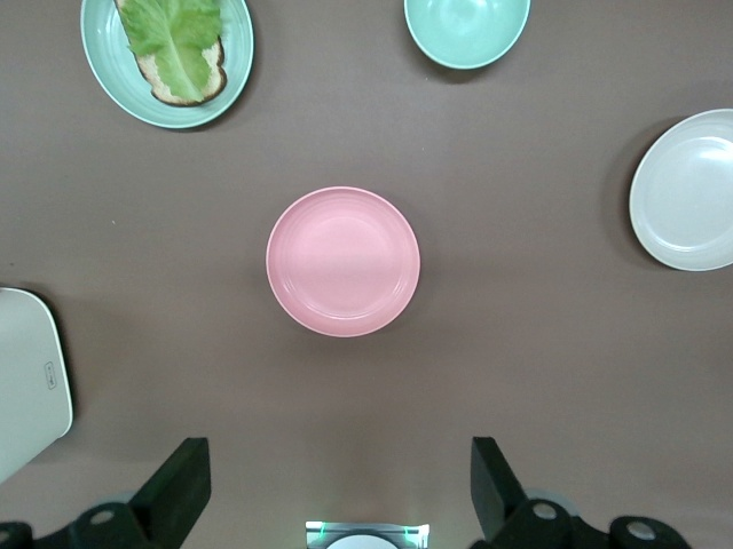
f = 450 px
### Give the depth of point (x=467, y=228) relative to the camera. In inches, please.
Roughly 23.0 in.

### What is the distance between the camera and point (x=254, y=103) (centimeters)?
Roughly 55.1 cm.

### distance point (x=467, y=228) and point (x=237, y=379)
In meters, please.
Roughly 0.389 m.

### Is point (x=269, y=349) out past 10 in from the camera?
Yep.

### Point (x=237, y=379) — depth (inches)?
Roughly 25.3 in.

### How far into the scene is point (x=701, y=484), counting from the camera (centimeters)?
Roughly 66.7 cm.

